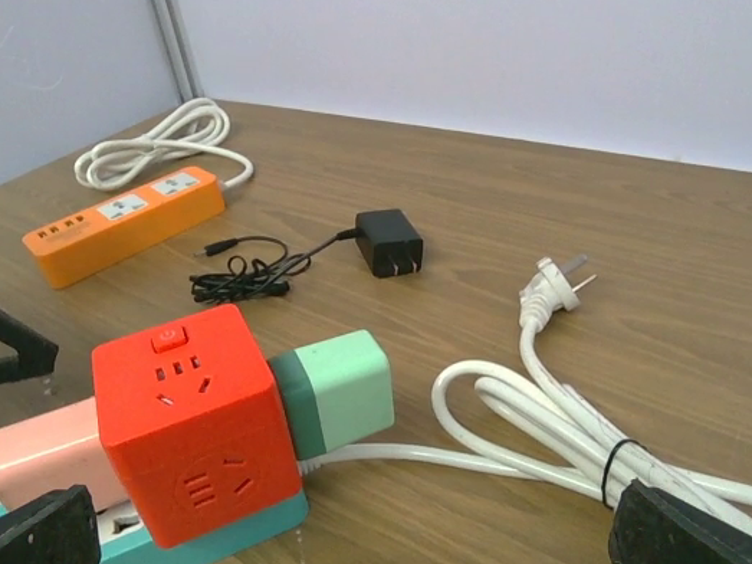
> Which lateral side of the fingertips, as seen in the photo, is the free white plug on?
right
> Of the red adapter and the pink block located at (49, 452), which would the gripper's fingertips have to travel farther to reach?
the pink block
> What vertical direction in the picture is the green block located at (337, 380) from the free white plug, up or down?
down
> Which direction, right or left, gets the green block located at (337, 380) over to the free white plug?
right
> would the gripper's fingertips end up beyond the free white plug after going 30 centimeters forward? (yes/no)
yes
